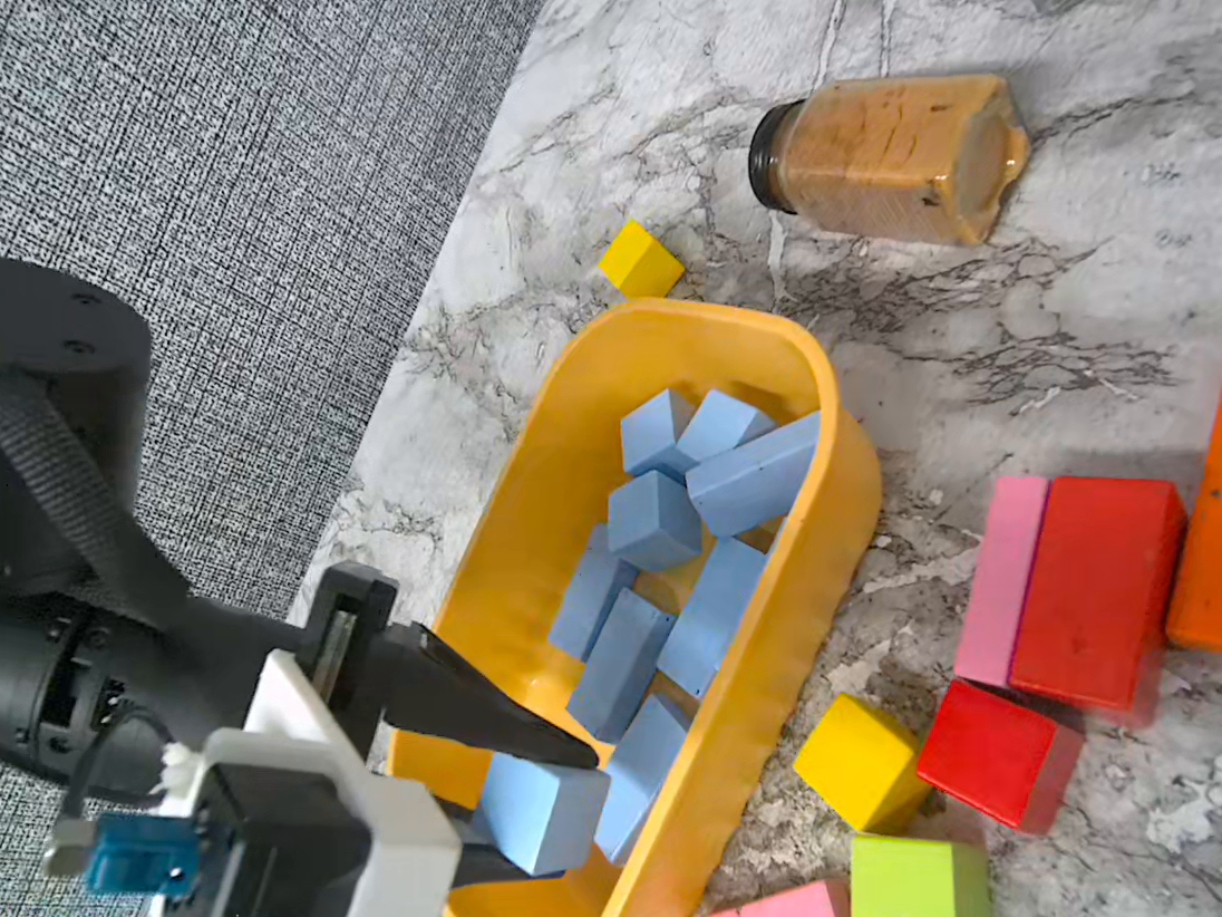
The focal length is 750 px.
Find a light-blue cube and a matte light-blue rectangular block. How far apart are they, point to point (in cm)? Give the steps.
Light-blue cube: at (658, 536), depth ≈ 32.7 cm
Matte light-blue rectangular block: at (702, 633), depth ≈ 30.8 cm
Difference in the image plane ≈ 4.1 cm
Depth difference = 32.7 − 30.8 = 1.9 cm
Distance = √(difference in the image plane² + depth difference²) = √(4.1² + 1.9²) = 4.5 cm
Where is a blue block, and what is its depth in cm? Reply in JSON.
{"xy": [747, 484], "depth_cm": 29.3}
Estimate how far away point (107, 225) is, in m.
0.578
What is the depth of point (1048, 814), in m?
0.216
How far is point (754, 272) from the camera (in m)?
0.381
